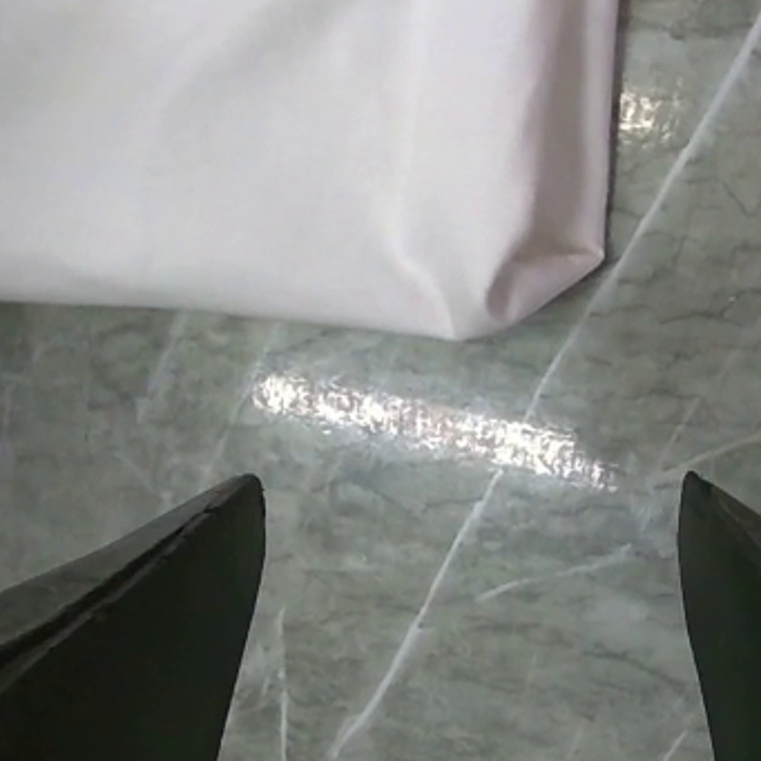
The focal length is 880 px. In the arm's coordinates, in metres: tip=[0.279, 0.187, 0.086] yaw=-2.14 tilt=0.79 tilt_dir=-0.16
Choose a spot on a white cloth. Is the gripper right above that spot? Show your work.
White cloth: pixel (289, 90)
Going straight down, the gripper lands at: (591, 421)
Error right in the image ≈ -0.073 m
Error up in the image ≈ 0.080 m
Image right, in the arm's axes = (cos(yaw), sin(yaw)) = (cos(-2.14), sin(-2.14)) = (-0.539, -0.842)
Image up, in the arm's axes = (-sin(yaw), cos(yaw)) = (0.842, -0.539)
Move = error right × image right + error up × image up = -0.073 × (-0.539, -0.842) + 0.080 × (0.842, -0.539) = (0.107, 0.018) m
Target = tip + move = (0.279, 0.187) + (0.107, 0.018) = (0.386, 0.205) m
Length of the move = √(0.107² + 0.018²) = 0.109 m
Lined up (within 0.02 m)? 0.109 ≥ 0.02, so no
